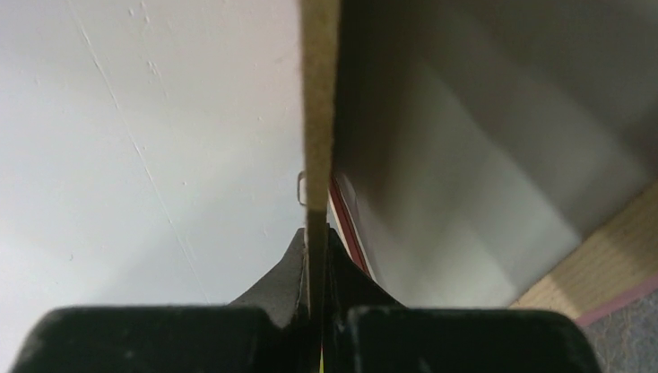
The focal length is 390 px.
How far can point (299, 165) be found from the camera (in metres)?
0.553

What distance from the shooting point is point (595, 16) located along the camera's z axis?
11.1 centimetres

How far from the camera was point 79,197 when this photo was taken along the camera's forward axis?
0.495 meters

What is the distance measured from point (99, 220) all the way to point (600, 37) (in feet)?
1.916

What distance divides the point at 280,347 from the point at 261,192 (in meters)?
0.531

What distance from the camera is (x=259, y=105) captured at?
46.9cm

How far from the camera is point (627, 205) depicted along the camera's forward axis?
11.1 cm

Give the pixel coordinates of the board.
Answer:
(320, 110)

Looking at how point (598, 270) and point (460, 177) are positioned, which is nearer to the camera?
point (598, 270)

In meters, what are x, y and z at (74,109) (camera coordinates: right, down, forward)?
(-0.277, -0.083, 0.415)

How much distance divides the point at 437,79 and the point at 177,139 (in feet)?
1.198

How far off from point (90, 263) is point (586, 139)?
0.655 meters

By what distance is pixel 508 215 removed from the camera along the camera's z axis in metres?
0.166

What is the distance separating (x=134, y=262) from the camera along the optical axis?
1.995 ft

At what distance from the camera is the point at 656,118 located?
100mm

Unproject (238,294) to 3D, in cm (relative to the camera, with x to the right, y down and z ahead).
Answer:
(-17.5, 21.0, 74.5)

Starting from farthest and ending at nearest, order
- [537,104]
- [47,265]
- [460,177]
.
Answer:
[47,265]
[460,177]
[537,104]

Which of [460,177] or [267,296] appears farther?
[460,177]
